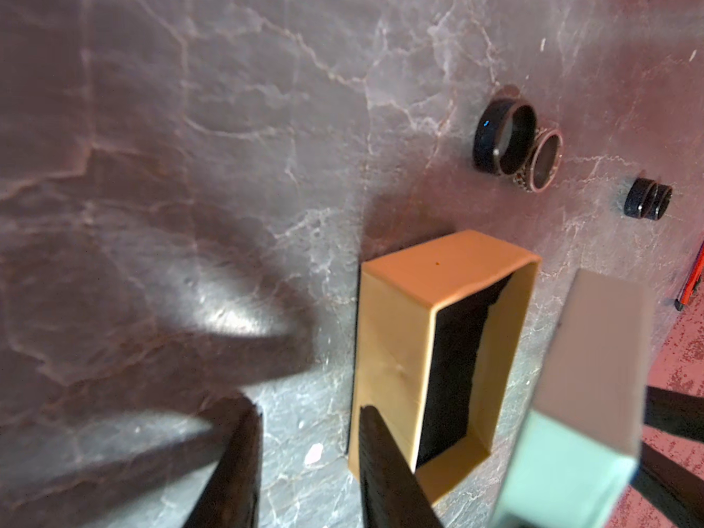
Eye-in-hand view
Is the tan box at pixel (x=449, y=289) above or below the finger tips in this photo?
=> The tan box at pixel (x=449, y=289) appears above the finger tips in the photo.
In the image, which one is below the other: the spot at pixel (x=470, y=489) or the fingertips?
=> The spot at pixel (x=470, y=489) appears below the fingertips in the image.
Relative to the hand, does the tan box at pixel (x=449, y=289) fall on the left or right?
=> Right, that's it.
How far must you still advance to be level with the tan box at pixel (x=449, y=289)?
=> Approximately 0.3 in.
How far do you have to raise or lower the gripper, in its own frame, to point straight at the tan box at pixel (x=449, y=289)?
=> Shift 1.4 in up.
